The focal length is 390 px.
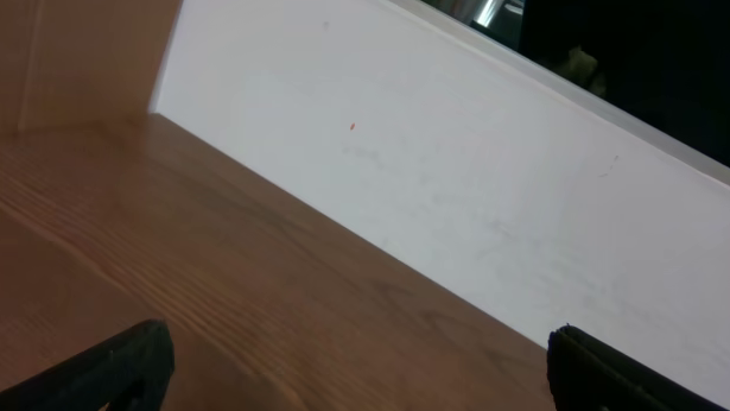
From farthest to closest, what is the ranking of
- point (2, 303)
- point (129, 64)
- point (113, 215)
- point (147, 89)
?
point (147, 89) > point (129, 64) > point (113, 215) > point (2, 303)

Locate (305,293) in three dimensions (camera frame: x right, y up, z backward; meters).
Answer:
(-0.078, -0.116, -0.506)

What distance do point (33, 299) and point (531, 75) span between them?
0.63m

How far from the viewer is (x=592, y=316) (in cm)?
62.0

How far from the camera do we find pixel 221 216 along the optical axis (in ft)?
1.83

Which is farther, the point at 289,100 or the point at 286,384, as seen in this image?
the point at 289,100

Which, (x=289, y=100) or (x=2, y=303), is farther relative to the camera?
(x=289, y=100)

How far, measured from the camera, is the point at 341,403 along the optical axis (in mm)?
396

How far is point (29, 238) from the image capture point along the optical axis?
0.39 metres

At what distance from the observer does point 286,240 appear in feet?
1.91

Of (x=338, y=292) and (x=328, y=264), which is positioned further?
(x=328, y=264)

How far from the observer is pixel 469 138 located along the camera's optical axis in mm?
583

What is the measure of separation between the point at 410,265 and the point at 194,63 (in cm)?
51.8

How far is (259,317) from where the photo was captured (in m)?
0.44

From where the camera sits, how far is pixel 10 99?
0.47 metres

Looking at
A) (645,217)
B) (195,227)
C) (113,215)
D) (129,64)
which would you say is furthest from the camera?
(129,64)

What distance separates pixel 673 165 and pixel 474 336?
368 mm

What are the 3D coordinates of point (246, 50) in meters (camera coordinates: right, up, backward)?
(-0.197, 0.257, -0.637)

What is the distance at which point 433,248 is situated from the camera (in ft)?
2.15

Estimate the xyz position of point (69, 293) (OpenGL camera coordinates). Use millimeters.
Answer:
(-281, -84, -360)

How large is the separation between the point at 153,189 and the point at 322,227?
26.2 cm

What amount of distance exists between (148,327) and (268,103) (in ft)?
2.02

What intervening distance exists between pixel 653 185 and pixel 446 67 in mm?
334
